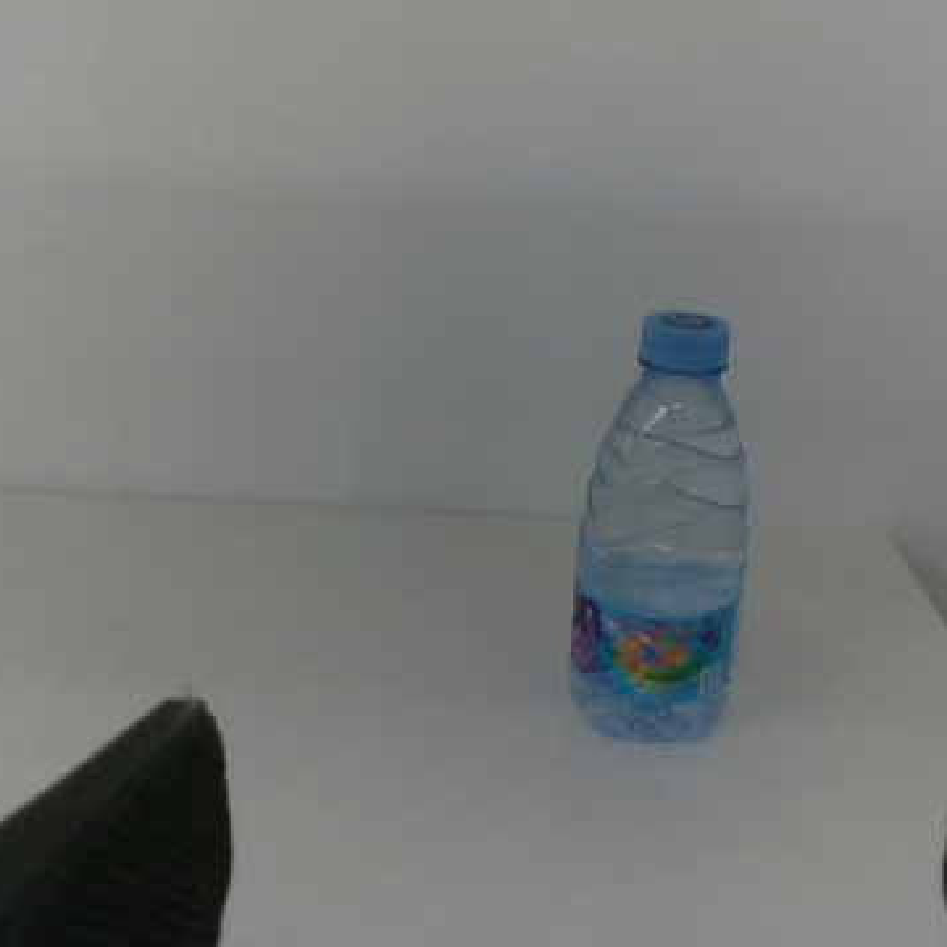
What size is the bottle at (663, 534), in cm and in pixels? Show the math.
Actual size ≈ 16.6 cm
Edges: (646, 741), (683, 314)
Size in the image = √((683 − 646)² + (741 − 314)²) = 429 px
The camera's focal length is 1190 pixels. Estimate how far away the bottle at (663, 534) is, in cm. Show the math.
Distance = focal length × actual size ÷ size in the image = 1190 × 16.6 ÷ 429 = 46.0 cm
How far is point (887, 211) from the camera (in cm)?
60.1
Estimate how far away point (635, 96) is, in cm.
57.7
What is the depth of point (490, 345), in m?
0.628
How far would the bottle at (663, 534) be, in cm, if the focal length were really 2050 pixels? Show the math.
Distance = focal length × actual size ÷ size in the image = 2050 × 16.6 ÷ 429 = 79.3 cm
